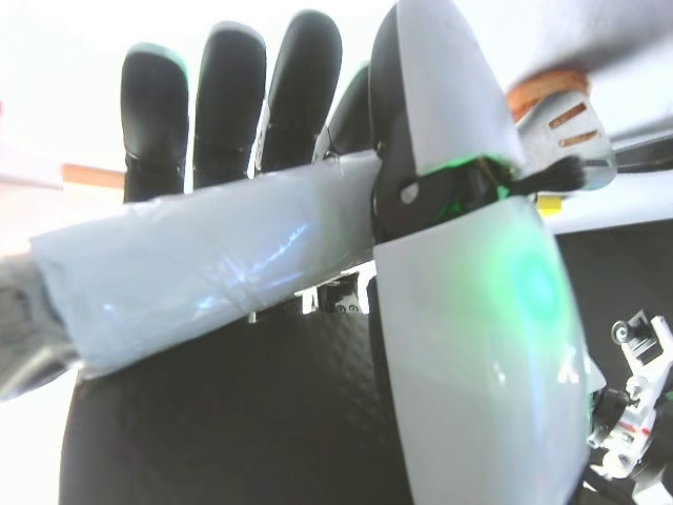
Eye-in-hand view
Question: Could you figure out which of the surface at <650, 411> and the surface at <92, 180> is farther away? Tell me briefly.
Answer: The surface at <650, 411> is deeper.

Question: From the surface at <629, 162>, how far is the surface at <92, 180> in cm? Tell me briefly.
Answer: Approximately 36.2 cm.

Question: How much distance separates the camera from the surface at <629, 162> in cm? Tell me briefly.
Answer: Maybe 20.6 cm.

